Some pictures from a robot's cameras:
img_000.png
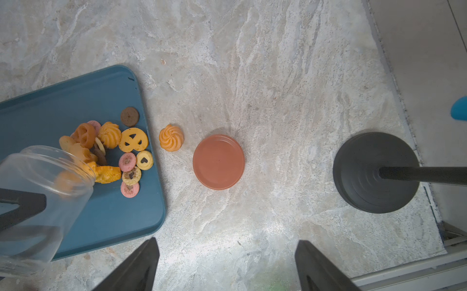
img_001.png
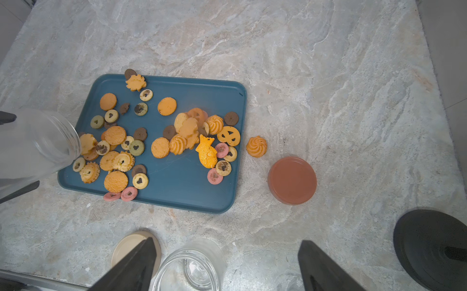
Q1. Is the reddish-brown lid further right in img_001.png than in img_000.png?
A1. yes

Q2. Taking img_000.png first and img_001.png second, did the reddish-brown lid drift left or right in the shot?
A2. right

